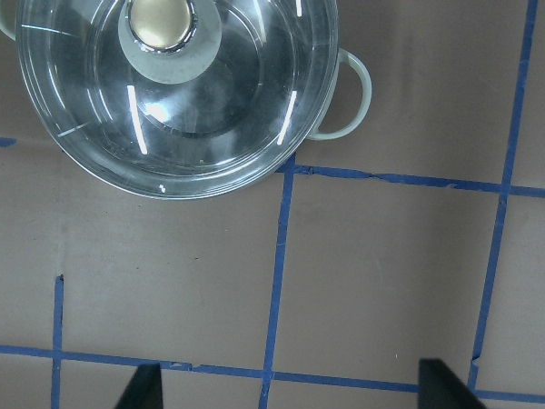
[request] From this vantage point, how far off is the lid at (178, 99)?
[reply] 16.5 inches
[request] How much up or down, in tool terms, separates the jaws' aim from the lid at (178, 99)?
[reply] up: 6.0 inches
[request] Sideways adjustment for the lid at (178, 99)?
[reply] left: 3.6 inches
